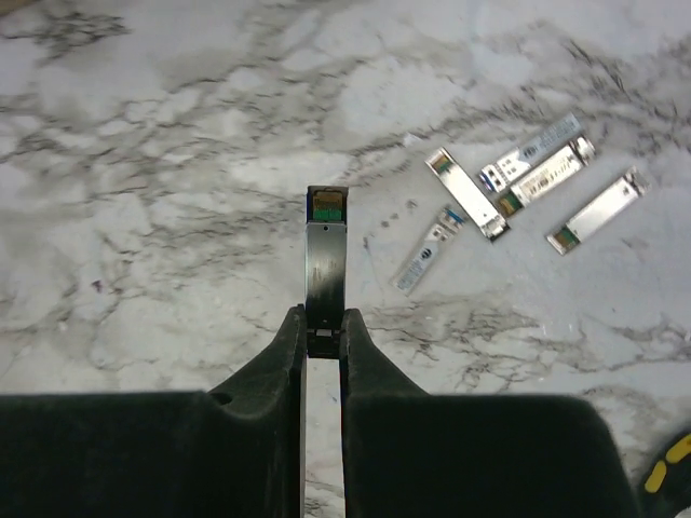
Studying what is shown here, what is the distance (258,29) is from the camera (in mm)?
249

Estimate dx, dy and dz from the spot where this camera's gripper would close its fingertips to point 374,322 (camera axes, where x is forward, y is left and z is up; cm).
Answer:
(11.5, -2.2, -1.8)

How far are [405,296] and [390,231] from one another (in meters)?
0.04

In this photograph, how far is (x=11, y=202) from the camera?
29.9 centimetres

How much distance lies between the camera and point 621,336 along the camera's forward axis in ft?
0.79

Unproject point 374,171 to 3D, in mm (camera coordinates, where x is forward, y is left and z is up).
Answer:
(250, -15, 54)

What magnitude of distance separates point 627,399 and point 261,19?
310 mm

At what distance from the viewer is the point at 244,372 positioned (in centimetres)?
9.1

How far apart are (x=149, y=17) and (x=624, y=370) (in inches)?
14.01

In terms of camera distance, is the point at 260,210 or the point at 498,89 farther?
the point at 260,210

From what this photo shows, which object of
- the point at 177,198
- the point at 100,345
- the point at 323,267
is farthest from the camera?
the point at 100,345

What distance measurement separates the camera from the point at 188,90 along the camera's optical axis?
10.34 inches

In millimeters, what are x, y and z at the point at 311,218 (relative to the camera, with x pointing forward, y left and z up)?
(135, 12, 14)

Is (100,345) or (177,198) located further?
(100,345)

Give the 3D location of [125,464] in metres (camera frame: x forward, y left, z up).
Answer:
(0.031, 0.017, -0.015)

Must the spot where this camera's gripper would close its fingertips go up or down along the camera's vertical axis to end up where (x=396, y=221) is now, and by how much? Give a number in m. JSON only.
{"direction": "up", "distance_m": 0.043}

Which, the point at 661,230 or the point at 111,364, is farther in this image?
the point at 111,364

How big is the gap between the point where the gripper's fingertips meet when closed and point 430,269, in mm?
118

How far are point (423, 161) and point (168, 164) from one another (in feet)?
0.53

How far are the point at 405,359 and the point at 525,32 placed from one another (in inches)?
7.78

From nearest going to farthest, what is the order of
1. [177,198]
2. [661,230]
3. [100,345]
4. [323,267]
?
[323,267] < [661,230] < [177,198] < [100,345]

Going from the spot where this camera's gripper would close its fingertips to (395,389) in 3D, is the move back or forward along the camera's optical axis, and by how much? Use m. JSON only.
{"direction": "back", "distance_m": 0.069}

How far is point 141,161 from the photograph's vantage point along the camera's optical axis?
0.905 feet

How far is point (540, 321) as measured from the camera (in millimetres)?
246

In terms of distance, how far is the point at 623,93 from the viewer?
220mm

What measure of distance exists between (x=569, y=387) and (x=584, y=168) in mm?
127

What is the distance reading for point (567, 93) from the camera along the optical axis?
0.23 meters
